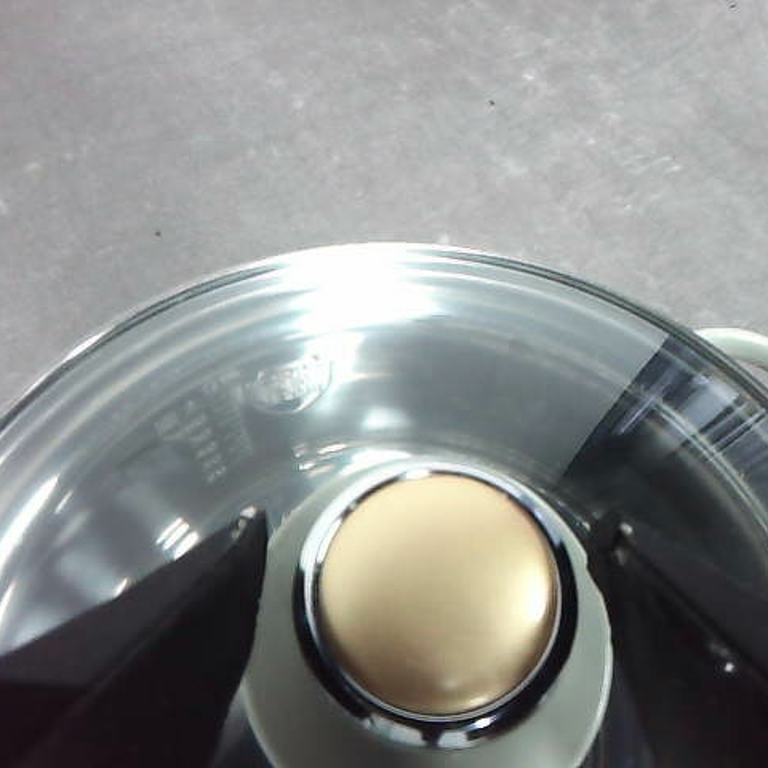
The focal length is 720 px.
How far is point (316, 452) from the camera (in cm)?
23.9
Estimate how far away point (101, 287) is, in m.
0.378
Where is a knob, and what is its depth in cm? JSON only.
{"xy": [436, 597], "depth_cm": 11.5}
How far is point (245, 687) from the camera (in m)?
0.130
